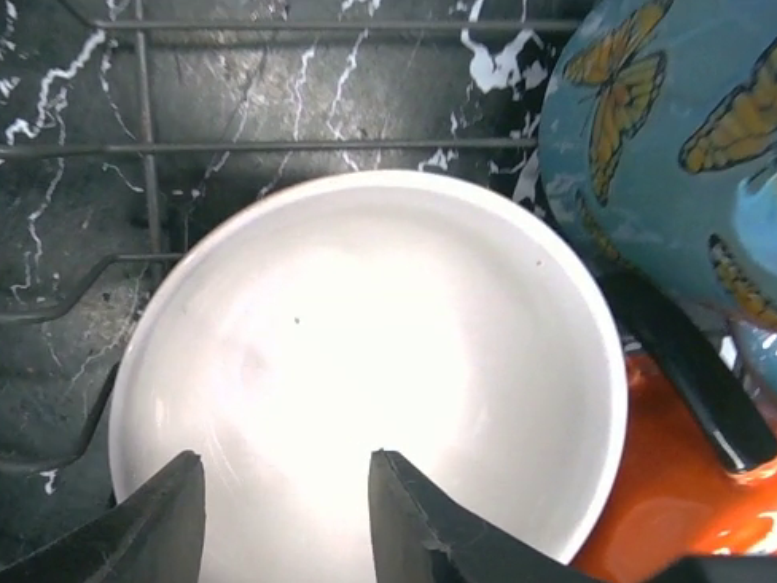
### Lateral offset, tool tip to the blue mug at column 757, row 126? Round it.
Should be 0.08m to the right.

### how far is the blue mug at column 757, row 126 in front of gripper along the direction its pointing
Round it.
Approx. 0.02m.

